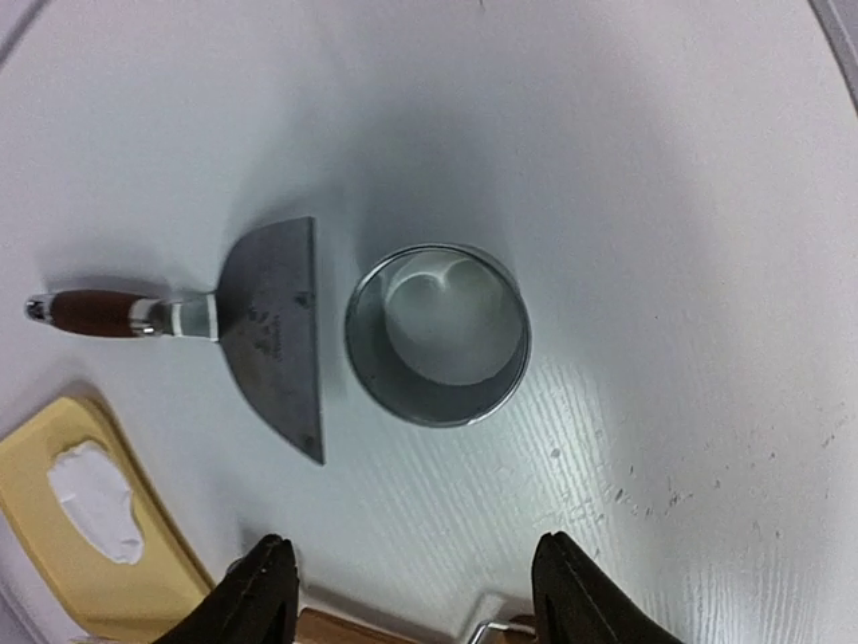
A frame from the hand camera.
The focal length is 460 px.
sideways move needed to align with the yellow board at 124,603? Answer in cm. Approximately 26.1cm to the left.
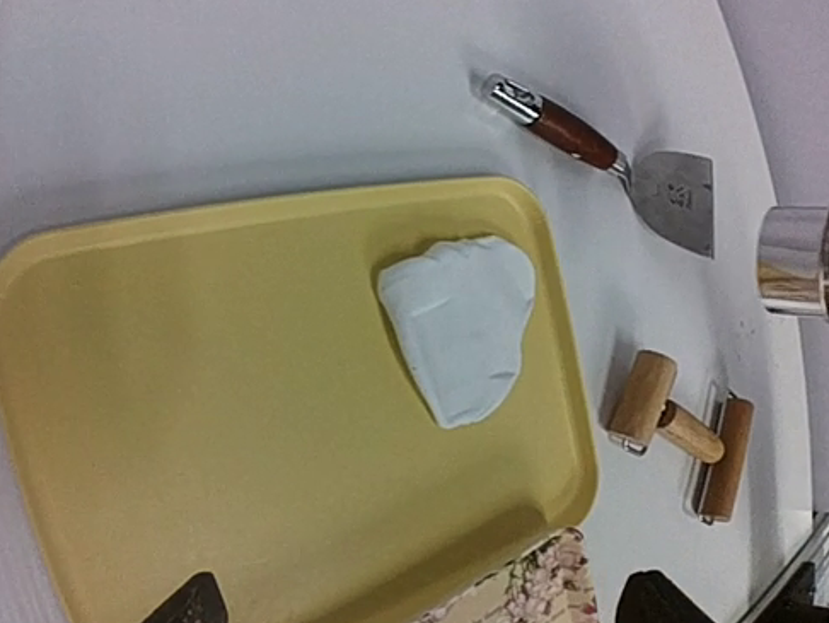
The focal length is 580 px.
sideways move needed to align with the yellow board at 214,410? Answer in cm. Approximately 9.8cm to the left.
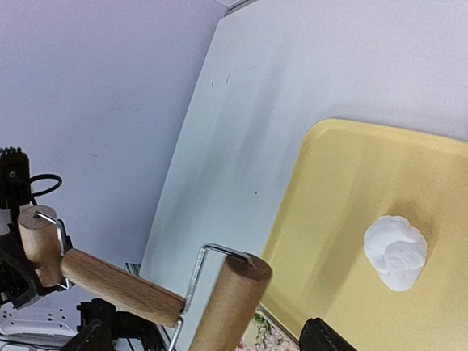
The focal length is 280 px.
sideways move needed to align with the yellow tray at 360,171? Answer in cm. Approximately 14.5cm to the right.
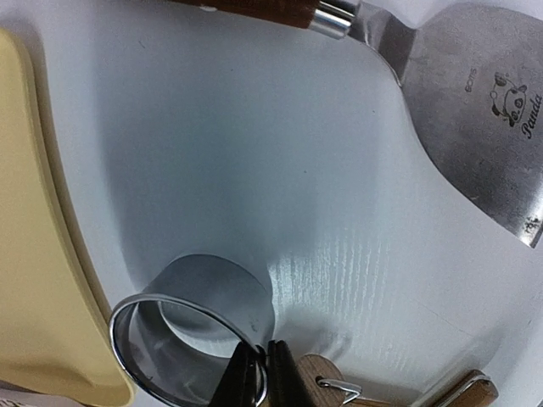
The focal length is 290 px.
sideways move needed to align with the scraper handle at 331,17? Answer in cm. Approximately 1.7cm to the right.
